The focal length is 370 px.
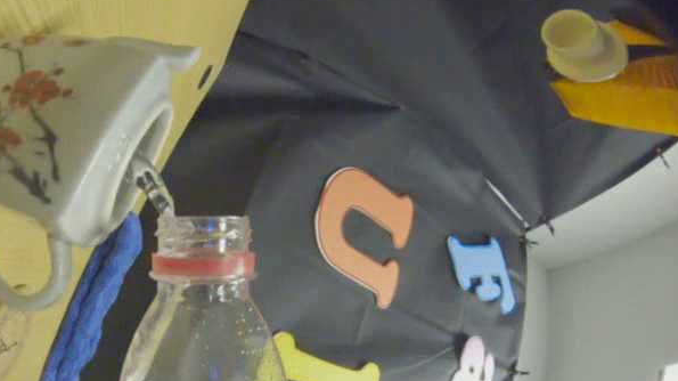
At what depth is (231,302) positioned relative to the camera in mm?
101

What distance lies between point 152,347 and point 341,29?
3.543 ft

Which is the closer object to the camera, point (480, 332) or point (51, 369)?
point (51, 369)

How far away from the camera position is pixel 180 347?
8.6 cm

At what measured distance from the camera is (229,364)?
0.292ft

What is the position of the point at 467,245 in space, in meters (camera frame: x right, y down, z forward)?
(0.467, 0.186, 1.239)

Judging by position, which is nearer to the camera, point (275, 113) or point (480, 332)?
point (275, 113)

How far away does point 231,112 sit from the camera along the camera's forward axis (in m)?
0.875

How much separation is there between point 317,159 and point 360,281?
35.7 cm

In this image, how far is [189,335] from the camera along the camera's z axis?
89mm

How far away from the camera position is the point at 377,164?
1.073 m

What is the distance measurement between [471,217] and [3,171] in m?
1.389

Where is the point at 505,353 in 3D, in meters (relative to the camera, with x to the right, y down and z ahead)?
(0.703, 0.616, 1.192)

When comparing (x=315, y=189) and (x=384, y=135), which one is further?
(x=384, y=135)

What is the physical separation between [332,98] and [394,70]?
232 mm

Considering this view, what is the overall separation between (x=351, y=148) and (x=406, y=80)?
0.344 m

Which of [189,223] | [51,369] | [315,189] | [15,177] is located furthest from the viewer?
[315,189]

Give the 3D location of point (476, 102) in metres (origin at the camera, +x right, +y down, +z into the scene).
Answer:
(0.473, -0.350, 1.116)

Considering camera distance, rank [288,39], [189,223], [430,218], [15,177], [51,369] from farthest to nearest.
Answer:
[430,218], [288,39], [51,369], [189,223], [15,177]

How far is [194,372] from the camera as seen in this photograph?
0.083m

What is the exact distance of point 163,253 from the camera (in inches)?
3.85

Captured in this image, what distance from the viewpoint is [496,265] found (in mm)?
1325

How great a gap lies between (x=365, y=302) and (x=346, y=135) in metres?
0.520
